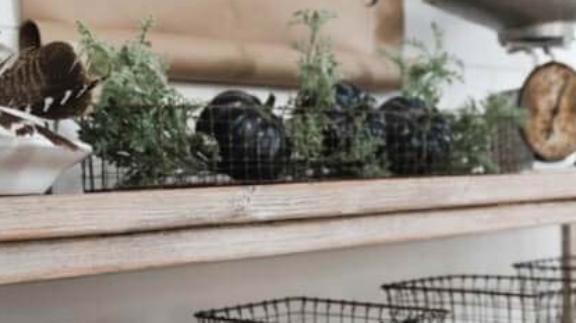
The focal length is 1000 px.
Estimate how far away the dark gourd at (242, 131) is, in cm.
127.1
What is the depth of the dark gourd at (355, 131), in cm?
136.9
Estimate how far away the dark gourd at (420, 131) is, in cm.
145.6
